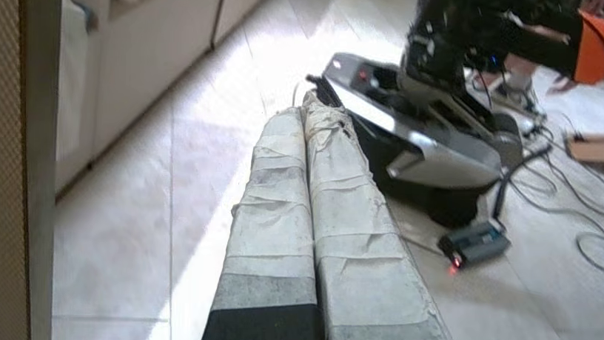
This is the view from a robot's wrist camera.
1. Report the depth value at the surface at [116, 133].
128.4 cm
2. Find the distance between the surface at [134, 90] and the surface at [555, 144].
169.7 cm
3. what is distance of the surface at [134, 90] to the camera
125.7 cm
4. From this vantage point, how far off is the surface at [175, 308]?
102.6 cm
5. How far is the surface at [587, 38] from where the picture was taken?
100.3 cm
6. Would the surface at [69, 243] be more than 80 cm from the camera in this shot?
yes
